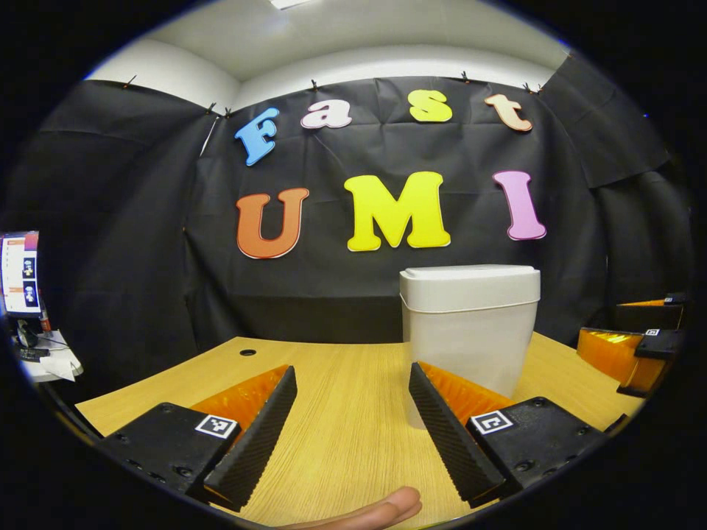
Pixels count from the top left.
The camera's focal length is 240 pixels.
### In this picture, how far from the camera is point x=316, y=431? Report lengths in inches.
11.0 inches.

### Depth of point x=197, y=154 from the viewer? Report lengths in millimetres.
806 millimetres.

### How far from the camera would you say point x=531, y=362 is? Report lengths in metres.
0.404 metres.

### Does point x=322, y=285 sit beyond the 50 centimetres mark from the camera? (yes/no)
Yes.

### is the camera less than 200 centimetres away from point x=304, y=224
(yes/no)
Yes.

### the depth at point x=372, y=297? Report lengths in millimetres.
712 millimetres.

